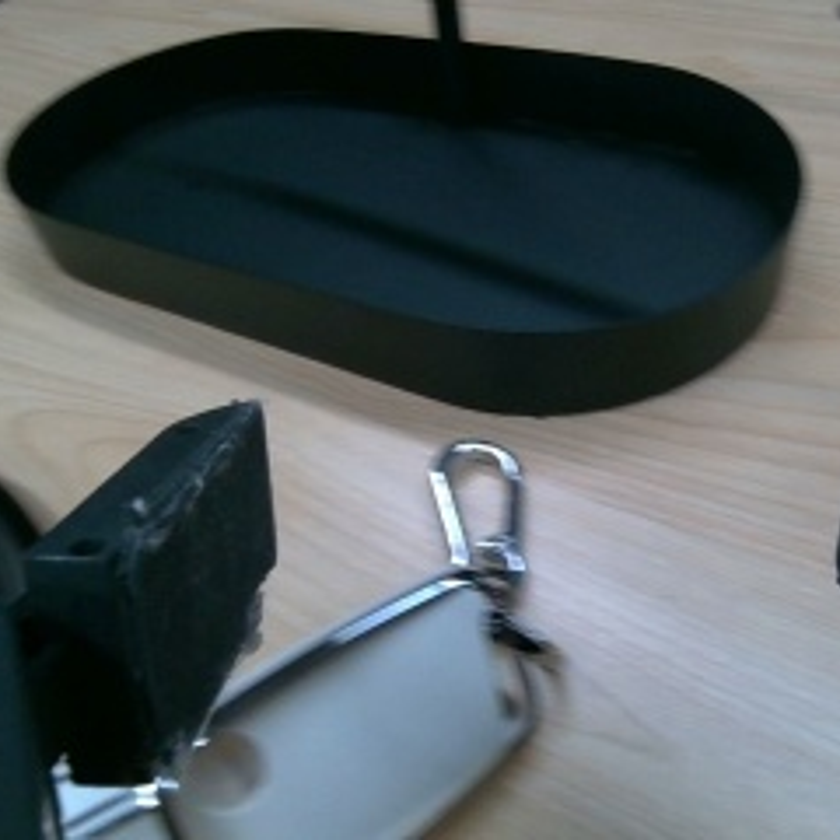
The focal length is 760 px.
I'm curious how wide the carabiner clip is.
0.7 inches.
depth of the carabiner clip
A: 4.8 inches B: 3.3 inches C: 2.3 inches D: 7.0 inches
D
